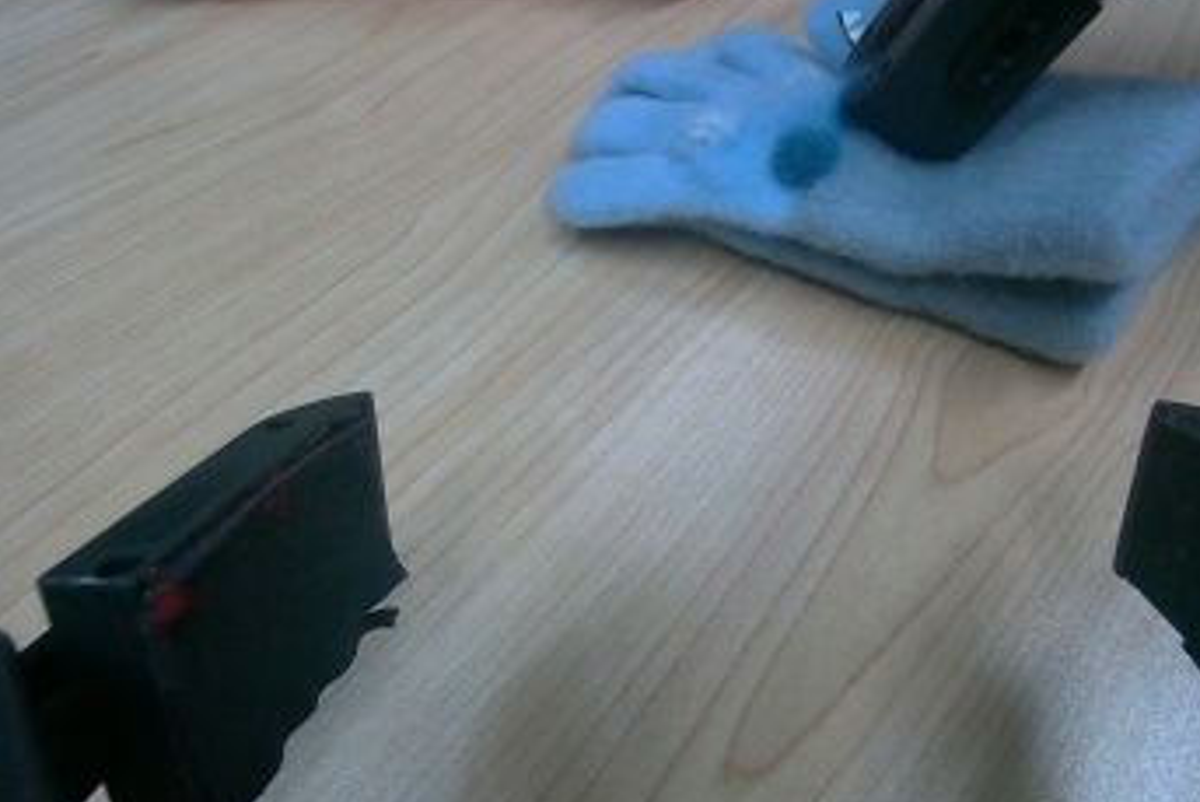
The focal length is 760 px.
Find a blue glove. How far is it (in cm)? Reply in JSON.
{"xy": [918, 204], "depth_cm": 14.1}
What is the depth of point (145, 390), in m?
0.15
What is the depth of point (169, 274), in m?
0.17
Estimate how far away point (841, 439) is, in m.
0.14
